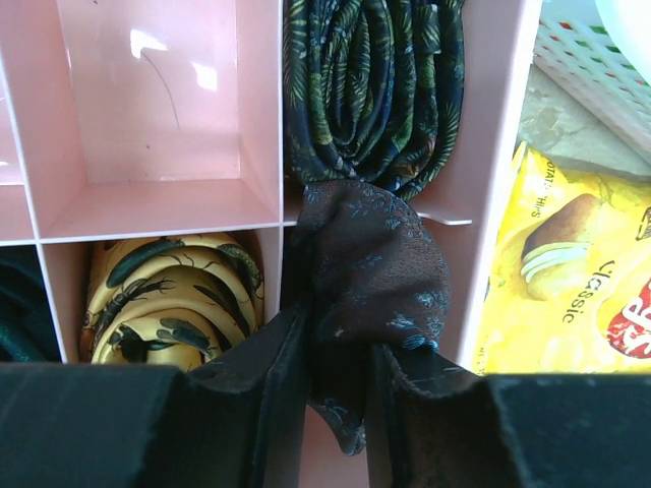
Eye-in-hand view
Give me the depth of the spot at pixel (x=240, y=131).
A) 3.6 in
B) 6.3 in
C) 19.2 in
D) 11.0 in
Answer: B
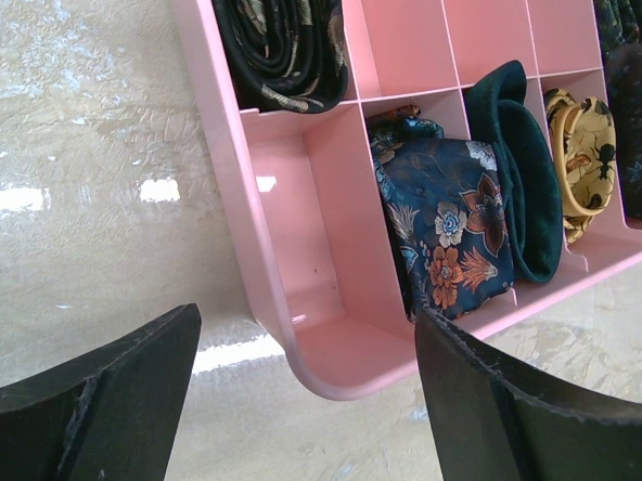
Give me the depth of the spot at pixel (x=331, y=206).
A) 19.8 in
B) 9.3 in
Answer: B
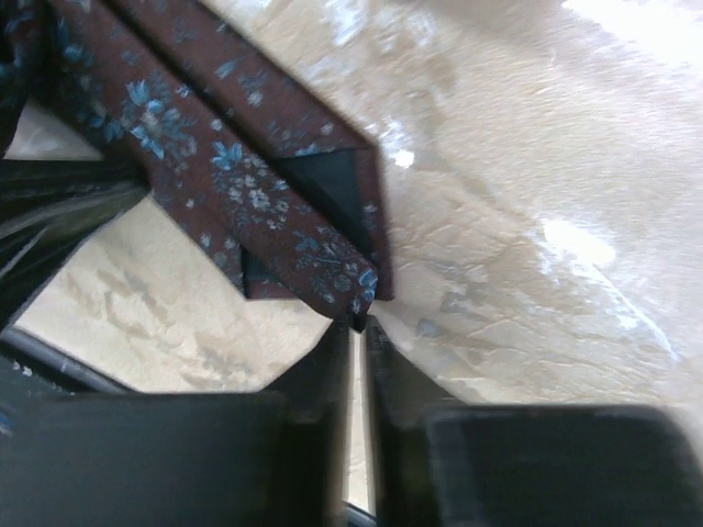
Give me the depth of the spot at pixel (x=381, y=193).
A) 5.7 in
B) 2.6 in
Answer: A
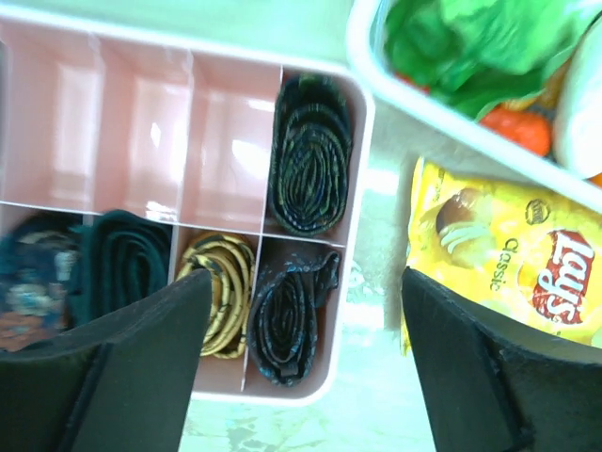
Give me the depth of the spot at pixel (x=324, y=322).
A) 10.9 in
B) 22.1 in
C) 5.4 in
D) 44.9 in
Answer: A
